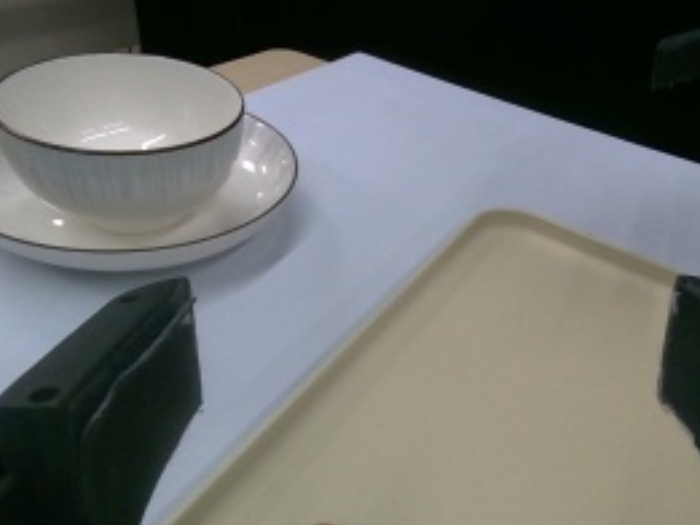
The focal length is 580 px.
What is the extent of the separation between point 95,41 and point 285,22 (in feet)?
2.32

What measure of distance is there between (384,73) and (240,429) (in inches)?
17.55

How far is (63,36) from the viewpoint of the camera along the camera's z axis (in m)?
1.64

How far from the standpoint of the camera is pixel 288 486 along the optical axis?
206 mm

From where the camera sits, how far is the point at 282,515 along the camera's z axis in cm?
19.7

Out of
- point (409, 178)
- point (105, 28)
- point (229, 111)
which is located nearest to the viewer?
point (229, 111)

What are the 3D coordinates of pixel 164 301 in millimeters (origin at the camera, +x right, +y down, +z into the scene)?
(-25, 5, 80)

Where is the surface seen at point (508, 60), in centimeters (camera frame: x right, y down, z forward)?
(29.6, -37.7, 107.6)

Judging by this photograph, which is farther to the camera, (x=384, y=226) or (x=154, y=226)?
(x=384, y=226)

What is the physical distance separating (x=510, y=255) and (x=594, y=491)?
0.15 m

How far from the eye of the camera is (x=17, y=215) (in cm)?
30.8

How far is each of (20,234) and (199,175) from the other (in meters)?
0.10

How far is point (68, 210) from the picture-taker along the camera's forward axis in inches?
10.56

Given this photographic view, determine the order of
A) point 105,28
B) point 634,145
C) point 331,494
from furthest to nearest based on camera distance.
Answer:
point 105,28, point 634,145, point 331,494

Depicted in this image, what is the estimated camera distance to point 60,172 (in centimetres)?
25.0

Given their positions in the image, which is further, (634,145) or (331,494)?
(634,145)

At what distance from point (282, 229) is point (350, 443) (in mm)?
154

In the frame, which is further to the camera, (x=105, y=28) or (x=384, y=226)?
(x=105, y=28)

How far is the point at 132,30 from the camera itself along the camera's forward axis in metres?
1.84

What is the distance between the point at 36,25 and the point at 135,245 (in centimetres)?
157.2

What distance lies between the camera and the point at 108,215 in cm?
27.0

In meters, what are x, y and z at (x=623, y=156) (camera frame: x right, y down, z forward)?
(0.235, -0.091, 0.491)

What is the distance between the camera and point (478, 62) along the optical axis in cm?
111.6
